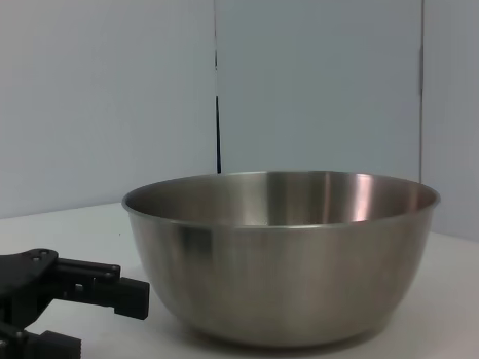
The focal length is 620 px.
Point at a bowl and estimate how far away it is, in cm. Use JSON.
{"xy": [284, 259], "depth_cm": 34.9}
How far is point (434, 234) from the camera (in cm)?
68.4
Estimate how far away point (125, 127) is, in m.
0.916
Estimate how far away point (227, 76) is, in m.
0.969
